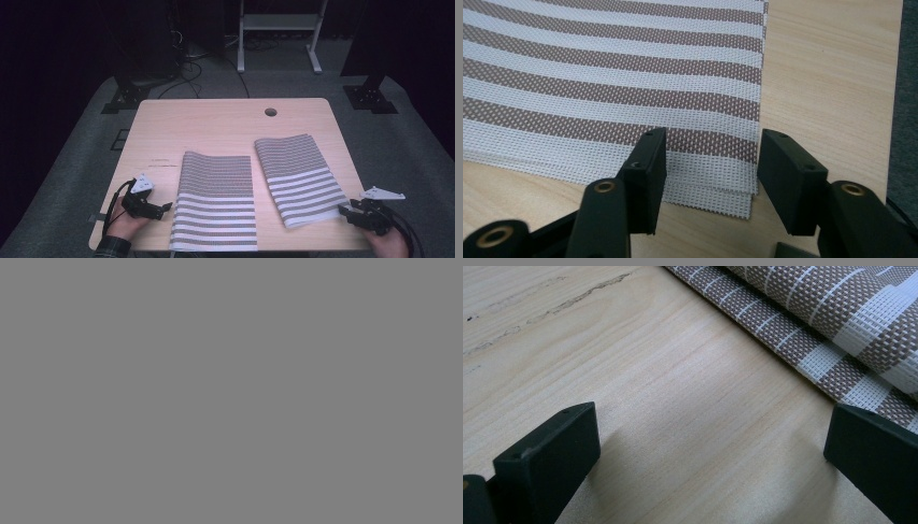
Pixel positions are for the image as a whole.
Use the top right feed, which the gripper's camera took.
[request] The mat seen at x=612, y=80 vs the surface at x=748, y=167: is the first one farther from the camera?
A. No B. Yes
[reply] B.
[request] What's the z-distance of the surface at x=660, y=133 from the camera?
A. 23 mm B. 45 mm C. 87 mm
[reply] C.
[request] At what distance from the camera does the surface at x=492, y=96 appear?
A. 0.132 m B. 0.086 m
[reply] A.
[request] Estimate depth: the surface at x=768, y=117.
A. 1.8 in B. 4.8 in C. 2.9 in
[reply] B.
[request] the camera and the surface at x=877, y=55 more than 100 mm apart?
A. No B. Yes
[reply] B.
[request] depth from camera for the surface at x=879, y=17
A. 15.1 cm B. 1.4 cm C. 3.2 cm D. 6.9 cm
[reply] A.
